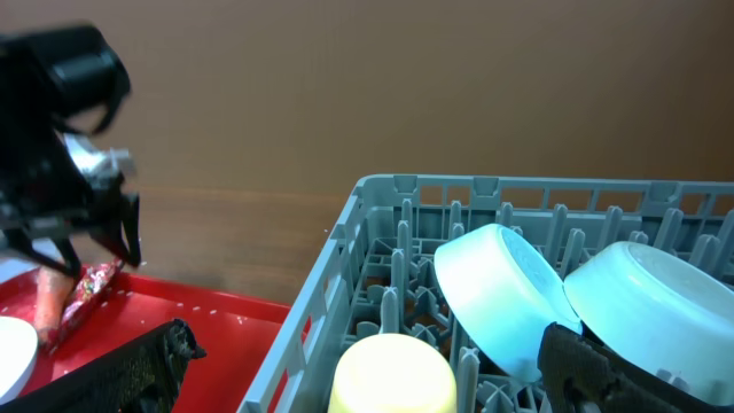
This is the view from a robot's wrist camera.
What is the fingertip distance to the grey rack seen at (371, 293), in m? 0.282
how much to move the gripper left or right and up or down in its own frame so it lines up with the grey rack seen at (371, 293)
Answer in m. right: 0.006 and down: 0.163
